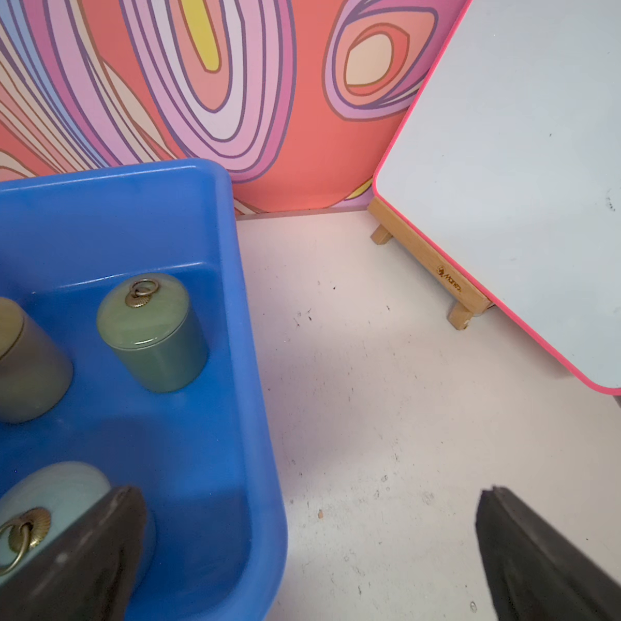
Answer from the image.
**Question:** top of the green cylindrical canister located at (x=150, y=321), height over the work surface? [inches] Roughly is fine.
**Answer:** 4 in

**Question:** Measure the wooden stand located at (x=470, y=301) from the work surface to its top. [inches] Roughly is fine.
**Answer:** 2 in

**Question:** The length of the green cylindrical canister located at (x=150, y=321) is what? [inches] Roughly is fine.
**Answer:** 4 in

